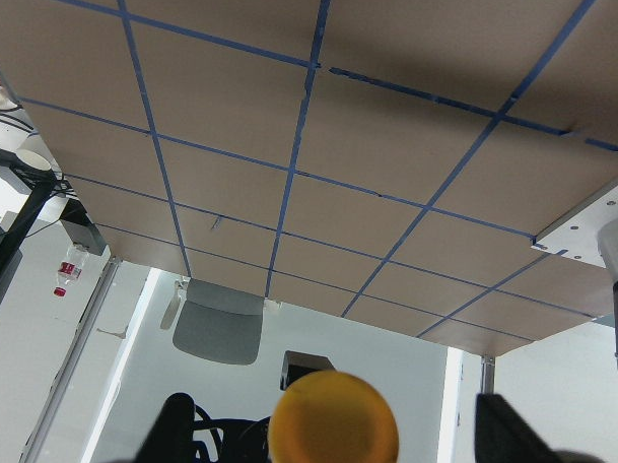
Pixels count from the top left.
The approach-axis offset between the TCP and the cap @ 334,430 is 0.2 inches.
